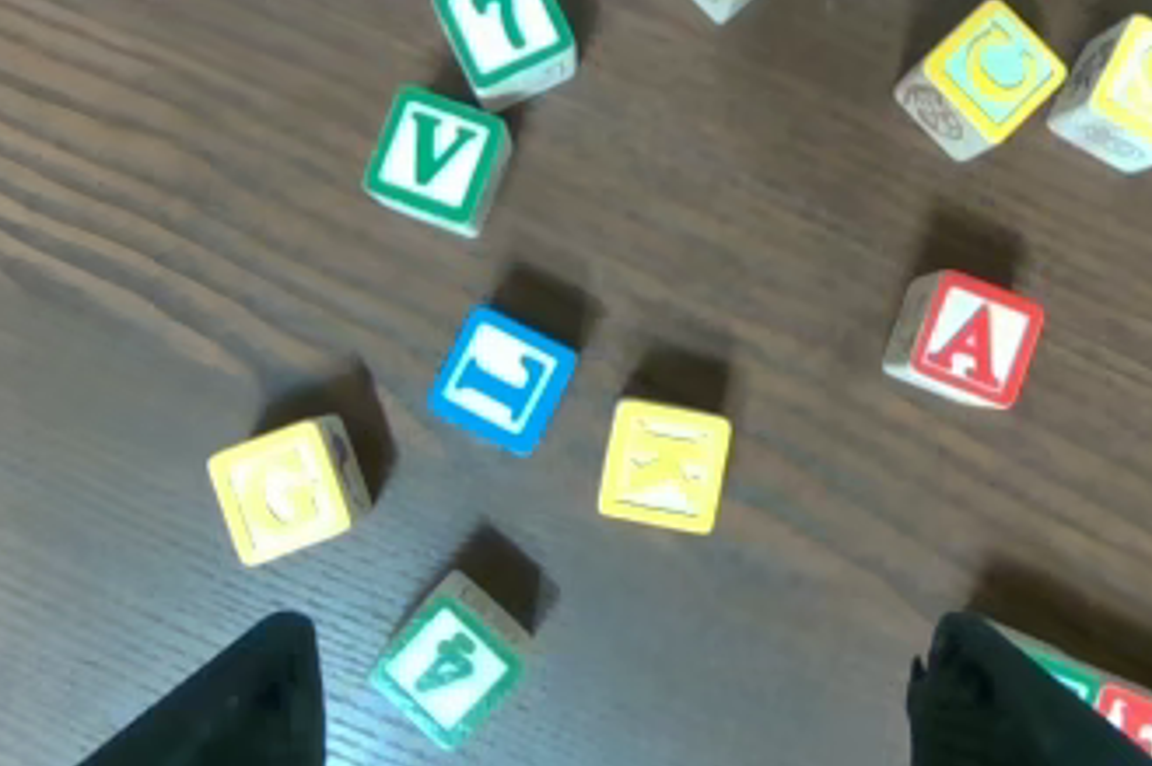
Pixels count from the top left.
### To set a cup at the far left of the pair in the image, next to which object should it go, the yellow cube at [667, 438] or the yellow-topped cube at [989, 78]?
the yellow cube

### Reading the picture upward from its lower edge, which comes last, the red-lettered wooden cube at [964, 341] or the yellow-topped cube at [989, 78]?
the yellow-topped cube

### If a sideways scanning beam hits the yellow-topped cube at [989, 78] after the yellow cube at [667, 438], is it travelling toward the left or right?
right

